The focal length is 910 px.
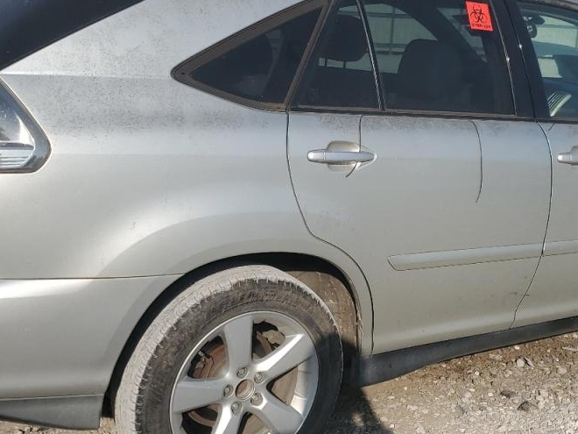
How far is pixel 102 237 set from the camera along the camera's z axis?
2660 mm

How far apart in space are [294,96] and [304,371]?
945 millimetres

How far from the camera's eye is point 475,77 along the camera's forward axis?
11.5 feet

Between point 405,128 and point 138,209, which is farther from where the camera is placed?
point 405,128

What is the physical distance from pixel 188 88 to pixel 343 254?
77cm

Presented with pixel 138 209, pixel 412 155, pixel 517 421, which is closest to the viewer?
pixel 138 209

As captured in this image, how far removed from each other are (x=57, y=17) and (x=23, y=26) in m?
0.10

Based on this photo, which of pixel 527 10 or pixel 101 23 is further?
pixel 527 10

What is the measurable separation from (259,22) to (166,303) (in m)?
0.97

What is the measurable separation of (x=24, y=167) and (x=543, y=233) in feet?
6.69

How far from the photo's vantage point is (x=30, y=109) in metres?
2.59

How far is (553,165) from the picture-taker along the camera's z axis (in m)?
3.55

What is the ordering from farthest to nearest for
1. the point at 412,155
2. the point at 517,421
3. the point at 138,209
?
the point at 517,421
the point at 412,155
the point at 138,209

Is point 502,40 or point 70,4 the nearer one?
point 70,4

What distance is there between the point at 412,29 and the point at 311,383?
53.6 inches

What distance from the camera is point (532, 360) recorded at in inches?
173

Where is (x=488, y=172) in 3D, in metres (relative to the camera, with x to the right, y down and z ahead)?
(0.74, -0.17, 3.37)

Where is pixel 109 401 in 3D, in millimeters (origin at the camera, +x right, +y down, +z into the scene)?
(-601, 618, 3064)

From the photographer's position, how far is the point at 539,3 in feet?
12.3

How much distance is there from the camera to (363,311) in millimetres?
3265

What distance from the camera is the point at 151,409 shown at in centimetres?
283

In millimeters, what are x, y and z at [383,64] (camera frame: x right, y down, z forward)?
(340, -549, 3273)

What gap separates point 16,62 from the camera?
2.65 m
